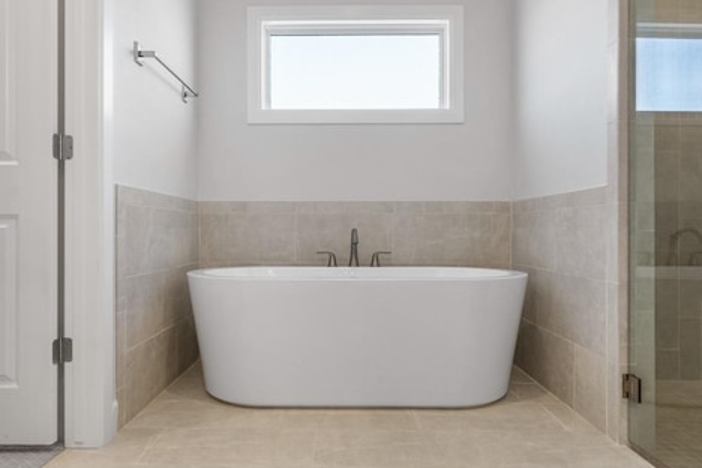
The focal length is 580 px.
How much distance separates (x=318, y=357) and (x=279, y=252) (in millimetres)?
1154

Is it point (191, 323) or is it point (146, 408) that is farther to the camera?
point (191, 323)

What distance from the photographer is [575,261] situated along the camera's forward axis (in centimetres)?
255

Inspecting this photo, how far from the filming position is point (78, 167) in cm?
205

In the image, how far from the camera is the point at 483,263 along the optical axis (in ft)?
11.8

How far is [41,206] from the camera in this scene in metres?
2.03

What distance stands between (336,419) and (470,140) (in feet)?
6.53

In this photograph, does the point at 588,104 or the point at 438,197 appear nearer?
the point at 588,104

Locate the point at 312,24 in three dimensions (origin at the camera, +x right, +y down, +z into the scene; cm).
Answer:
(-24, -133, 369)

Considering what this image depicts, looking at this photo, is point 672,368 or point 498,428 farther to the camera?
point 498,428

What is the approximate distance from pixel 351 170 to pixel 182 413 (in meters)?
1.78

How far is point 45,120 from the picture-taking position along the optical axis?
2034 mm

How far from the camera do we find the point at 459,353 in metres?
2.56

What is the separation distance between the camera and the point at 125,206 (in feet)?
7.58

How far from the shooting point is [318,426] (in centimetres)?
233

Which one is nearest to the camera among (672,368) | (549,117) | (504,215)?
(672,368)

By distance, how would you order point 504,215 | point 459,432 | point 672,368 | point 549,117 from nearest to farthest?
point 672,368
point 459,432
point 549,117
point 504,215

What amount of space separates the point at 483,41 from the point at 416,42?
427 millimetres

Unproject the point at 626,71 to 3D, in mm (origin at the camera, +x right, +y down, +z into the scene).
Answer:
(1014, -600, 2171)

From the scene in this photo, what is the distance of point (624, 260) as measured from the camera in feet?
7.03

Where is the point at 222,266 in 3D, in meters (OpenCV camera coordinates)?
(-0.79, 0.20, 3.57)

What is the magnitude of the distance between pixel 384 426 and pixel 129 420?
104cm

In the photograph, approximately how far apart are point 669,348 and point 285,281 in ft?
4.77
